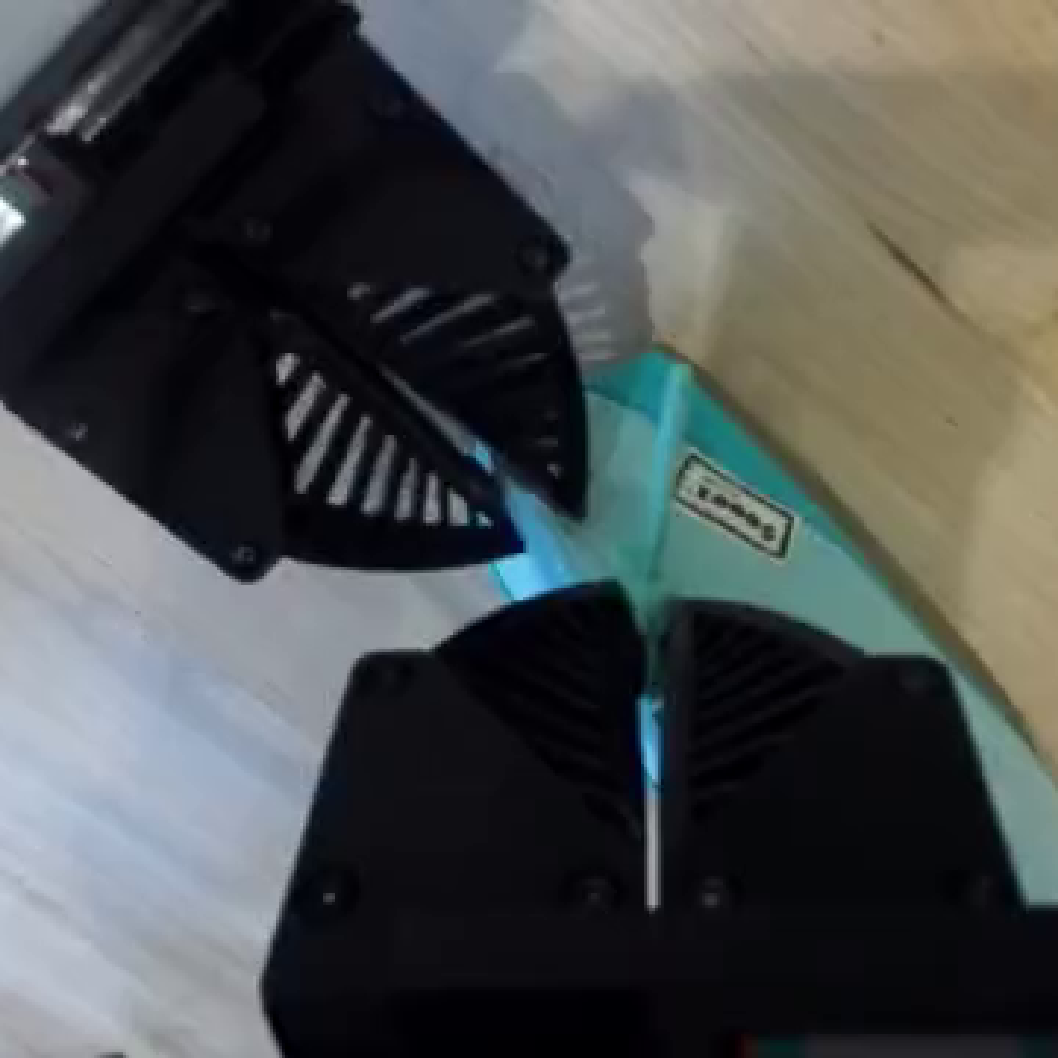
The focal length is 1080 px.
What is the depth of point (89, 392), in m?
0.179
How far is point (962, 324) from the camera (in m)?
0.292
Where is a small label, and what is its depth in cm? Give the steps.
Location: (709, 495)
Edge pixels: (679, 473), (788, 542)
Apparent size = sqrt((788 - 679)**2 + (542 - 473)**2) = 129 px
True size ~ 3.0 cm
Depth = focal length * true size / apparent size = 1080 * 3.0 / 129 = 25.1 cm
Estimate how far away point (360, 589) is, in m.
0.322
